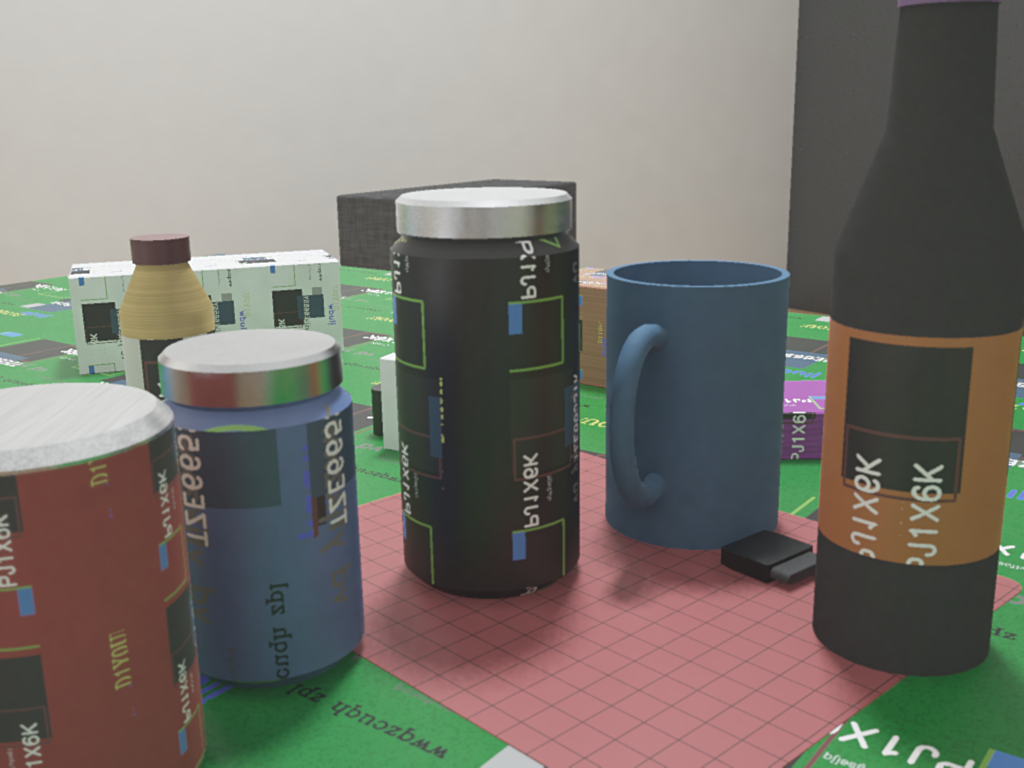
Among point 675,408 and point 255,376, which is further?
point 675,408

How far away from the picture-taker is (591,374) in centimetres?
73.7

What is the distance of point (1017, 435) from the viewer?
2.020 feet

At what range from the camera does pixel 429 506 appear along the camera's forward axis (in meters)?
0.414

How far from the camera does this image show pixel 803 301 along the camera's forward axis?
13.733 ft

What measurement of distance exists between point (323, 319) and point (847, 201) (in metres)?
3.459

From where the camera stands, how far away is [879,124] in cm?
380.4

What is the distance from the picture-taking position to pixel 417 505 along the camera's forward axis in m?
0.419

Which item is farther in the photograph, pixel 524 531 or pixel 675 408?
pixel 675 408

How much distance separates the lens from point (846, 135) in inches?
154.12

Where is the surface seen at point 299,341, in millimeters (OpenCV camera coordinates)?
(-71, -14, 362)

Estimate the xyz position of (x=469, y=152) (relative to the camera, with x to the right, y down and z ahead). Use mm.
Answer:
(-125, -684, 3190)

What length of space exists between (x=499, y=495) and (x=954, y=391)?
0.535 ft

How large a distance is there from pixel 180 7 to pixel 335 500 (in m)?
2.537

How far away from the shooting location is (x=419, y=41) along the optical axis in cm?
301.5

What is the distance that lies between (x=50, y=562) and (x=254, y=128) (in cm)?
265.4

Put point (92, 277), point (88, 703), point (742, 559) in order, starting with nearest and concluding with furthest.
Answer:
point (88, 703), point (742, 559), point (92, 277)
